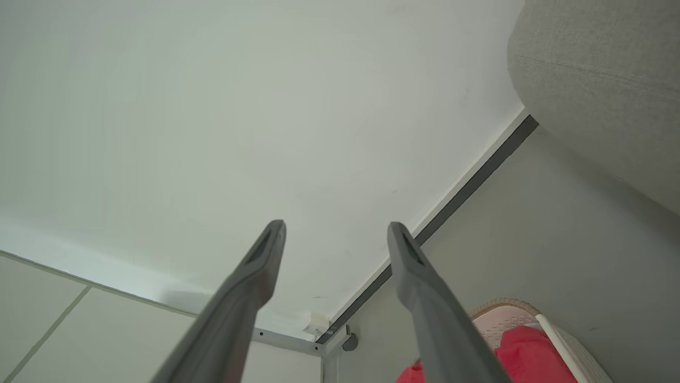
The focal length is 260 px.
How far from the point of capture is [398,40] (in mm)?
516

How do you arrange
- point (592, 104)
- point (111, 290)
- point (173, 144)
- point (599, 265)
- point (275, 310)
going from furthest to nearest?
point (275, 310)
point (111, 290)
point (173, 144)
point (599, 265)
point (592, 104)

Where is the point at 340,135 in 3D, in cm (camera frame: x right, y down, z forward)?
(0.4, -18.6, 63.4)

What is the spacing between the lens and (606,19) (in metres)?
0.193

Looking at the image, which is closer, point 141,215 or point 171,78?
point 171,78

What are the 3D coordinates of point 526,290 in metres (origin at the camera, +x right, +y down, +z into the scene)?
(0.370, 0.156, 0.503)

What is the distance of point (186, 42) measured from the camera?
1.697ft

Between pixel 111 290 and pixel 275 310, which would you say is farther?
pixel 275 310

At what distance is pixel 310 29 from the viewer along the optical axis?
19.91 inches

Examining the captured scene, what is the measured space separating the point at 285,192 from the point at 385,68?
1.304 ft

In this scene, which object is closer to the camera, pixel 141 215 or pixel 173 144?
pixel 173 144

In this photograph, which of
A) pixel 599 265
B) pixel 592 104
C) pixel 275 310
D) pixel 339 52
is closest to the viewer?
pixel 592 104

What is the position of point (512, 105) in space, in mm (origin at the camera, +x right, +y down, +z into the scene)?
(400, -246, 588)

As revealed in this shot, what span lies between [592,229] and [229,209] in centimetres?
83.8

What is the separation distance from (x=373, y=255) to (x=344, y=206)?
225 millimetres

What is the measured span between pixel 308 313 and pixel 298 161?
26.92 inches

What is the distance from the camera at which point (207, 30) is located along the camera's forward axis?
0.505 metres

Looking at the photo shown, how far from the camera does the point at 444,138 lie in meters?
0.637

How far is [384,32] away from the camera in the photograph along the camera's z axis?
1.668 feet

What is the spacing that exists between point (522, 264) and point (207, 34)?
0.791 meters

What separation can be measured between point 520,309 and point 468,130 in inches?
16.89

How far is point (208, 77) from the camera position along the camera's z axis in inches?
21.96

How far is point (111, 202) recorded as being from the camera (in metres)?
0.753
